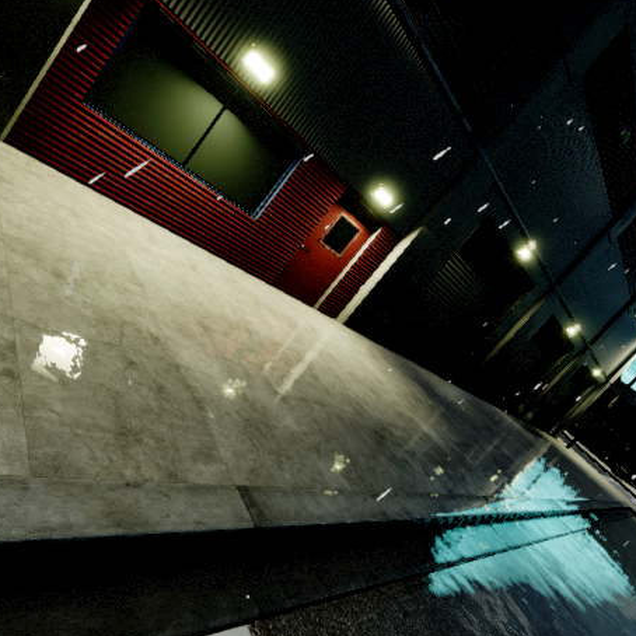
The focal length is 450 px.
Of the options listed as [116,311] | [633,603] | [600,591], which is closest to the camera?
[116,311]

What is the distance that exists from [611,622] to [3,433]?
8.64 m

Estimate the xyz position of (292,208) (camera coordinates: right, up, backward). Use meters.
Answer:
(-0.46, 2.02, -8.25)

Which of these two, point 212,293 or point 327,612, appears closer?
point 327,612

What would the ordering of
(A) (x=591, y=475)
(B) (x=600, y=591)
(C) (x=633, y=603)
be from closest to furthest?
(B) (x=600, y=591) < (C) (x=633, y=603) < (A) (x=591, y=475)

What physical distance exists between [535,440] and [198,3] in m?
19.6

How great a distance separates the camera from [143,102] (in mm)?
6225

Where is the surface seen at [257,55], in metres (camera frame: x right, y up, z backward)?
(-0.84, 3.67, -6.29)

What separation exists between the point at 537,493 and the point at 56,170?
10.8 meters

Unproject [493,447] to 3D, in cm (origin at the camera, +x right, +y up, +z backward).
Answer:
(432, -316, -1077)

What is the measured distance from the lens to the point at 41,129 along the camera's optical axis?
18.8 feet

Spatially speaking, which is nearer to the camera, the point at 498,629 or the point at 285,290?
the point at 498,629

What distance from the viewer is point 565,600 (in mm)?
6217

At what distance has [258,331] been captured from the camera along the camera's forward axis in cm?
604

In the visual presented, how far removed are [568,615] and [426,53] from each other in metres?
8.71

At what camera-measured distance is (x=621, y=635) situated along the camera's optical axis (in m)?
6.58

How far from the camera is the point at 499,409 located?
763 inches

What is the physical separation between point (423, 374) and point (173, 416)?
10.5 meters

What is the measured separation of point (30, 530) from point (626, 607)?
33.7 ft

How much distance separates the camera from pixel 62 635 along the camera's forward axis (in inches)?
73.6

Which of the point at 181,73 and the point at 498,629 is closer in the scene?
the point at 498,629

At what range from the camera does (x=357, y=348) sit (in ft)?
31.5

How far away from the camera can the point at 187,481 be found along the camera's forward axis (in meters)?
2.77
